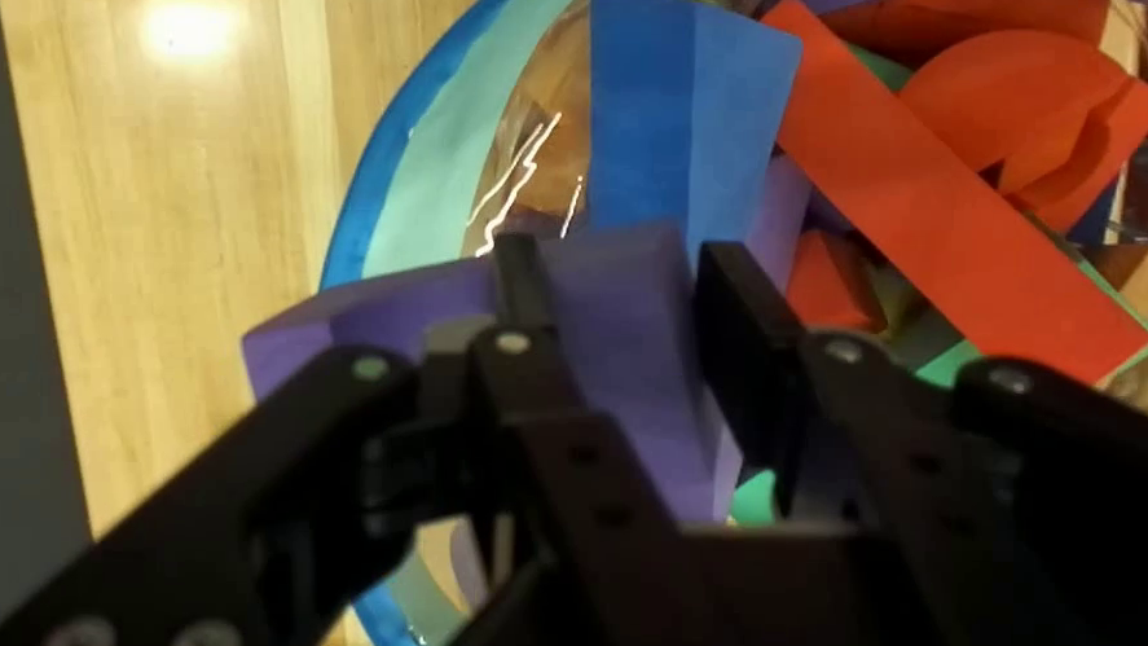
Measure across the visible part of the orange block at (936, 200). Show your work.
True size ≈ 3.6 cm
Edge pixels: (885, 255), (968, 167)
Size in the image = √((968 - 885)² + (255 - 167)²) = 121 px
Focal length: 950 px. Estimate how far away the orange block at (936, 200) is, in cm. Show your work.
Distance from the camera = focal length · true size / size in the image = 950 · 3.6 / 121 = 28.3 cm
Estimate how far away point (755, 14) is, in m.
0.334
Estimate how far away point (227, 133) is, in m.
0.551
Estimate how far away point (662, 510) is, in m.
0.088
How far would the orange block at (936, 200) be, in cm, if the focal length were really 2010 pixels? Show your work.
Distance from the camera = focal length · true size / size in the image = 2010 · 3.6 / 121 = 59.8 cm
